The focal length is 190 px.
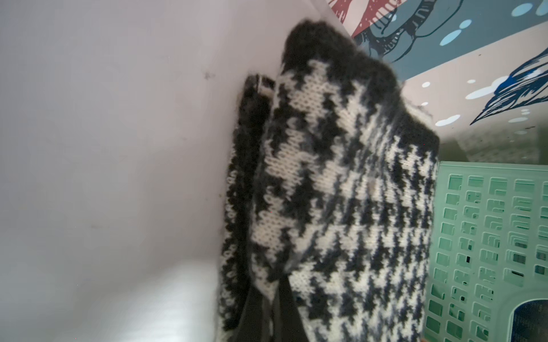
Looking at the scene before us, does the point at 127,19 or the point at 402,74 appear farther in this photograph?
the point at 402,74

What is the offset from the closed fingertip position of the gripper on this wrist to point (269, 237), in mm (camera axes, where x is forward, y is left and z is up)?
(-21, 1, 25)

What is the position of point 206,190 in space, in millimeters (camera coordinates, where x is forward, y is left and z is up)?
(96, 32, -11)

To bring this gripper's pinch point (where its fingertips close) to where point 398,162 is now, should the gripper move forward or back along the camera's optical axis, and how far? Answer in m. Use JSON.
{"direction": "forward", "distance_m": 0.035}

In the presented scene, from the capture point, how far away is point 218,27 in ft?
0.309

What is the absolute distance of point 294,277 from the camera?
83 millimetres

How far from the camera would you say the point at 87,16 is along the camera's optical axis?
0.220 ft

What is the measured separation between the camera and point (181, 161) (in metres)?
0.088

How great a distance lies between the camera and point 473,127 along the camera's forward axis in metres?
0.282

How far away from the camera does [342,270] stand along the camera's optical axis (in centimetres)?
9.9

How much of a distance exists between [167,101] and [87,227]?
0.054m

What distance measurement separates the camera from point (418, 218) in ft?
0.471

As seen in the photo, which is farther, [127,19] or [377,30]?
[377,30]

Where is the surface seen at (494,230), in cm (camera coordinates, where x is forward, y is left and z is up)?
(24.3, -28.3, -7.6)

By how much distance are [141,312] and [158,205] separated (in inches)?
1.73

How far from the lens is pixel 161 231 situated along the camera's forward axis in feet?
0.280

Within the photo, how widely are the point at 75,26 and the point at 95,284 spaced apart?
88 millimetres

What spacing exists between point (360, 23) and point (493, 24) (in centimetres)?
10.5

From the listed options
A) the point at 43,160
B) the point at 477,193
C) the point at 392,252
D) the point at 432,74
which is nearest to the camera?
the point at 43,160

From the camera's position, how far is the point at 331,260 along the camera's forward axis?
0.310ft

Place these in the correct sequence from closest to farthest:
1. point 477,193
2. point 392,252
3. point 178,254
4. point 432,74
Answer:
point 178,254
point 392,252
point 432,74
point 477,193

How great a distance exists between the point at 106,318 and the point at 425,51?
300 mm

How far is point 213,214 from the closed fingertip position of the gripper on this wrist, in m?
0.041

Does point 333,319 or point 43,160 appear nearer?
point 43,160

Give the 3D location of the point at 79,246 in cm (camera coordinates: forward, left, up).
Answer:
(7.0, 7.0, -2.7)

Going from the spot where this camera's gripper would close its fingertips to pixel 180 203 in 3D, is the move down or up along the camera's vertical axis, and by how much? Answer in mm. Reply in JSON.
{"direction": "up", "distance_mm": 34}

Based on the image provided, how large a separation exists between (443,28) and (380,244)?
0.623 ft
